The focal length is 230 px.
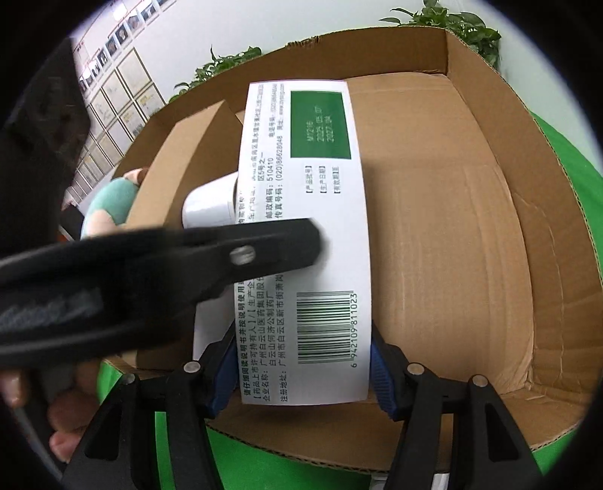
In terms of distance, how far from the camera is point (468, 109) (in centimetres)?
18.0

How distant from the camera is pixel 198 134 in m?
0.188

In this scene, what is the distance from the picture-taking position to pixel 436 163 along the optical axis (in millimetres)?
177

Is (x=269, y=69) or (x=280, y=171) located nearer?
(x=280, y=171)

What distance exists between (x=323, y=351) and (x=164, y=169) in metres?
0.210

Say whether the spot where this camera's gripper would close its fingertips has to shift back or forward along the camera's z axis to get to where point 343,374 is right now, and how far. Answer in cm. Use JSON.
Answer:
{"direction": "back", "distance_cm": 2.6}

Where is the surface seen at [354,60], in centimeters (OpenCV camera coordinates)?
(7.1, -27.6, 23.2)

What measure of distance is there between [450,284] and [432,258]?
0.94 inches

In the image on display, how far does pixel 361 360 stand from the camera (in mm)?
105

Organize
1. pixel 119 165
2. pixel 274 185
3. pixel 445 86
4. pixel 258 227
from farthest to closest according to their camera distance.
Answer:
pixel 119 165
pixel 445 86
pixel 274 185
pixel 258 227

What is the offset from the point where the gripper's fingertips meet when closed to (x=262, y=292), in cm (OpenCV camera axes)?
(-2.1, -2.0, -2.1)

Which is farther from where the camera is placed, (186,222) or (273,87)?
(186,222)

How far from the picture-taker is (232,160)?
224 mm

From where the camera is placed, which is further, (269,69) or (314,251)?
(269,69)

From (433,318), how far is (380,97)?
25.7 cm

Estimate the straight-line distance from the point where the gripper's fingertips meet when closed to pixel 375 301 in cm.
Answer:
5.5

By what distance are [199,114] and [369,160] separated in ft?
0.648

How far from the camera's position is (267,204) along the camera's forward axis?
0.113 m

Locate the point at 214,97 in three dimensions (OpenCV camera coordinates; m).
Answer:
(-0.147, -0.262, 0.292)

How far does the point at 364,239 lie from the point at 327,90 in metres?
0.110

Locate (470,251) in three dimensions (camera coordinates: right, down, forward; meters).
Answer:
(0.127, -0.004, 0.143)

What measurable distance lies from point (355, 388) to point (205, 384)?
0.234ft

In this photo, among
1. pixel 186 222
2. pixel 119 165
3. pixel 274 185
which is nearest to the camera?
pixel 274 185

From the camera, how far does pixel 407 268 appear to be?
6.15 inches

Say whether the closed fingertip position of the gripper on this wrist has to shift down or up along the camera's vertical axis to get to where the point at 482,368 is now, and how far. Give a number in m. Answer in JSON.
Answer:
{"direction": "down", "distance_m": 0.039}

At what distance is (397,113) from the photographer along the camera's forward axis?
0.210m

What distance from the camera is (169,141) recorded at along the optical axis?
0.683 ft
